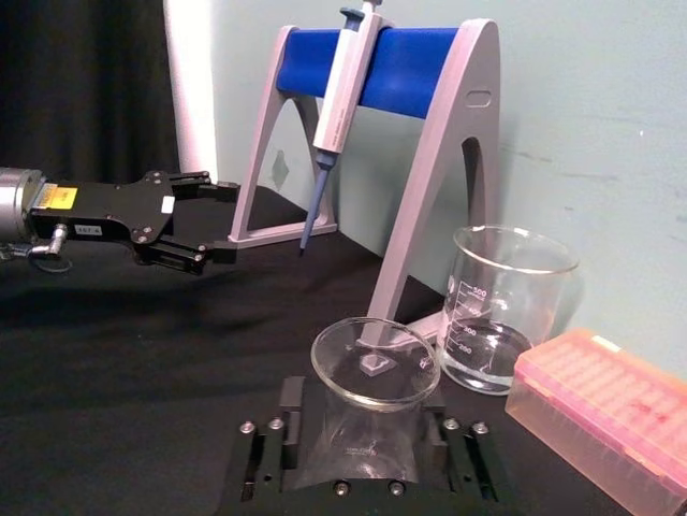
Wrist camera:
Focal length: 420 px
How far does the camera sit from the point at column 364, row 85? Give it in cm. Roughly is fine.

roughly 38 centimeters

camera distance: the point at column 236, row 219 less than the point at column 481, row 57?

no

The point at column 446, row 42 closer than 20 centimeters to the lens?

no

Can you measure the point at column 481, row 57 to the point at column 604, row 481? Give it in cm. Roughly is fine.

roughly 30 centimeters

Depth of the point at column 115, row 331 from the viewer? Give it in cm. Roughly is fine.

roughly 39 centimeters

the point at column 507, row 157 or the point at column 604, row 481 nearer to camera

the point at column 604, row 481

